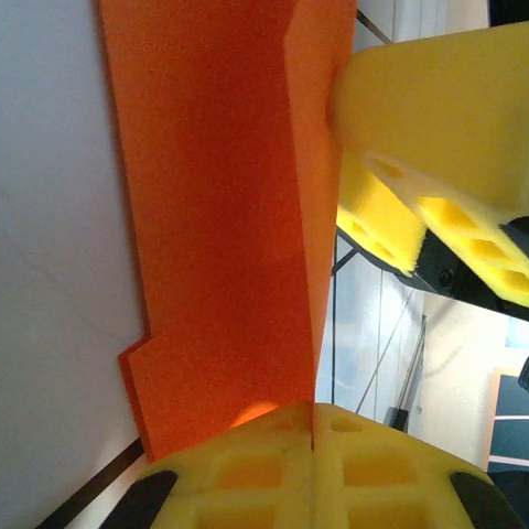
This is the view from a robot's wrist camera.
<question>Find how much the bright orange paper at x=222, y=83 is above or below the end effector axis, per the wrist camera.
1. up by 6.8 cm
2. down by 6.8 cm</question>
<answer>1</answer>
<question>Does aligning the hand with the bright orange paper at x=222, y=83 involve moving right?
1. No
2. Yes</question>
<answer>1</answer>
